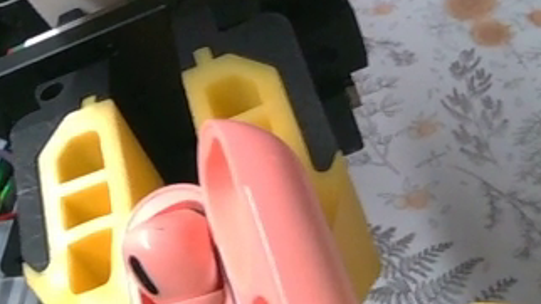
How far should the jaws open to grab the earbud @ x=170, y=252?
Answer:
Probably around 1.4 cm.
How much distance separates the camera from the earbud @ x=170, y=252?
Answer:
It's about 10.8 cm away.
